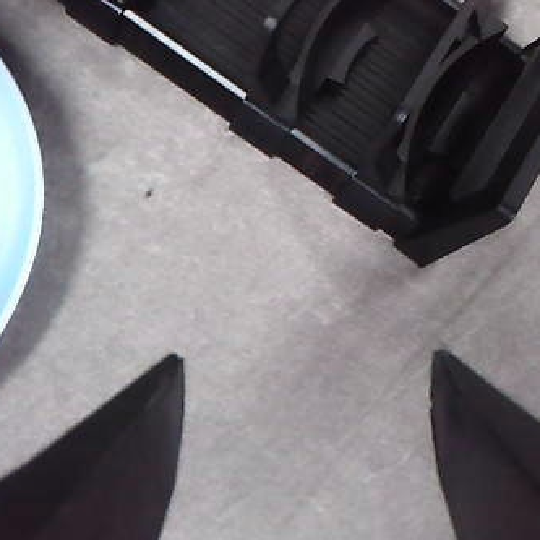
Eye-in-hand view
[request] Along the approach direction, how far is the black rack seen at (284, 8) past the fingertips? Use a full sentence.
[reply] The black rack lies ahead of the gripper tips, along the gripper axis, by 6 inches.
